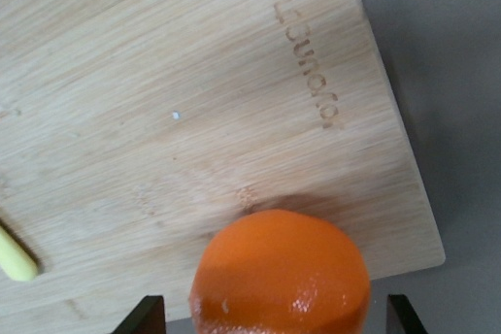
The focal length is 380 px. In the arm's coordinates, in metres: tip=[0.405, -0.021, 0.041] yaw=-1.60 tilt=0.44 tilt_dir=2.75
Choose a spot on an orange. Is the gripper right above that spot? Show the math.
Orange: pixel (280, 293)
Spot straight below the gripper: (276, 302)
Offset right in the image: about 0.006 m
Offset up in the image: about 0.025 m
Image right, in the arm's axes = (cos(yaw), sin(yaw)) = (cos(-1.60), sin(-1.60)) = (-0.029, -1.000)
Image up, in the arm's axes = (-sin(yaw), cos(yaw)) = (1.000, -0.029)
Move = offset right * image right + offset up * image up = 0.006 * (-0.029, -1.000) + 0.025 * (1.000, -0.029) = (0.025, -0.007) m
Goal = tip + move = (0.405, -0.021) + (0.025, -0.007) = (0.430, -0.028) m
Distance to move = sqrt(0.025^2 + (-0.007)^2) = 0.026 m
Lined up (within 0.02 m)? 0.026 >= 0.02, so no
